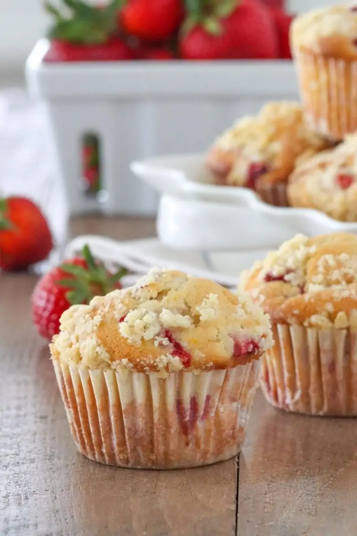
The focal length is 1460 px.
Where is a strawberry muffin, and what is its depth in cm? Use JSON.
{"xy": [161, 370], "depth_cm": 45.1}
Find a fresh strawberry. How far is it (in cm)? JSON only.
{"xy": [70, 289], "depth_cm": 59.6}
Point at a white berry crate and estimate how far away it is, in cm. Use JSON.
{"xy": [145, 115], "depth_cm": 82.5}
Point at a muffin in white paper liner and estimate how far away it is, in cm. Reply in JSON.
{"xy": [157, 414], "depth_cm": 46.0}
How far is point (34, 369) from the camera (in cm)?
56.4
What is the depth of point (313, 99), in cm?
64.7
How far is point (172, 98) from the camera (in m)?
0.814
